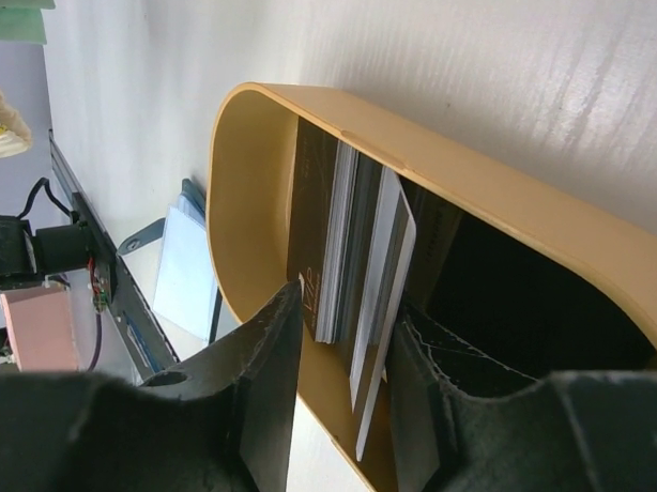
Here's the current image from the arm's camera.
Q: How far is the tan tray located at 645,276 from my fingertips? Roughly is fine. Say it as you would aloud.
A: Nine centimetres.
